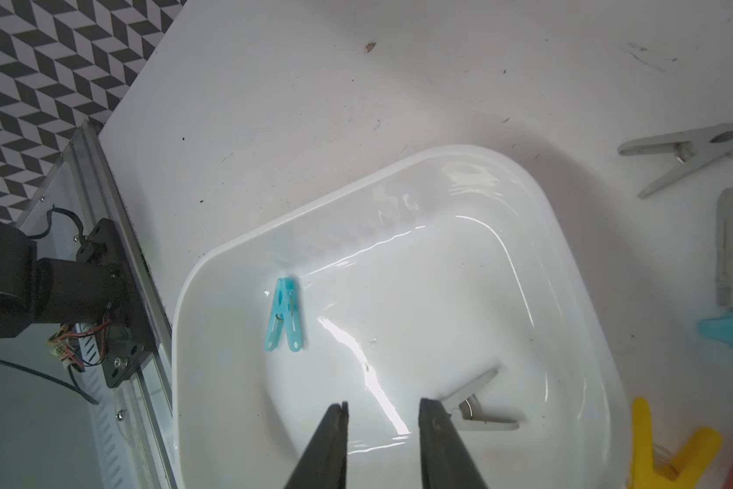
Question: How distant is the grey plastic A-shaped clothespin near (699, 147) from the gripper fingertips, in cm? A rough figure will do.
Answer: 21 centimeters

Question: do i go right to grab the teal-blue plastic clothespin near (286, 305)? Answer yes or no.
Answer: No

